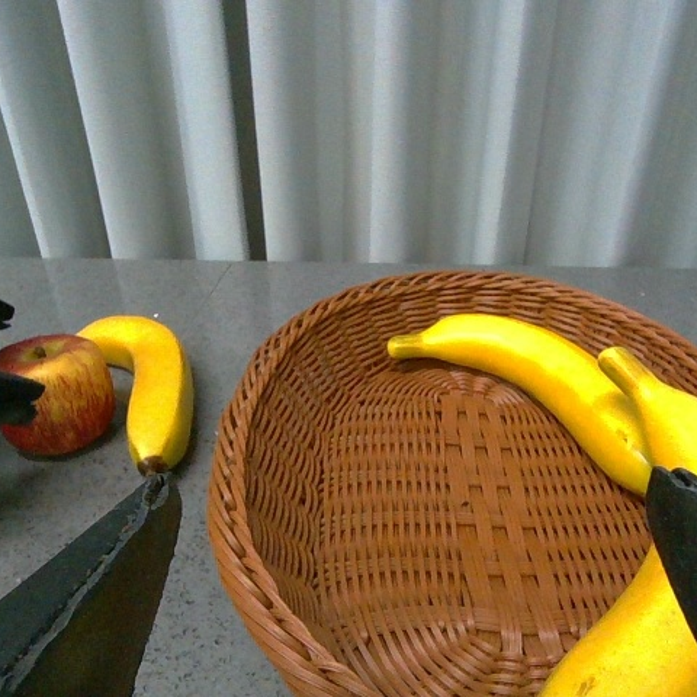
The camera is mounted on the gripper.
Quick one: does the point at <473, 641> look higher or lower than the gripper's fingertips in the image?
lower

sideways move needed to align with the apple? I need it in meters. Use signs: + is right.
-0.169

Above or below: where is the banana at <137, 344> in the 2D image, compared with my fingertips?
above

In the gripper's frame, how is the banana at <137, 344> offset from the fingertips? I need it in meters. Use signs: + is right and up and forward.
[-0.156, -0.125, 0.274]

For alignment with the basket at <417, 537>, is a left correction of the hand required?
no

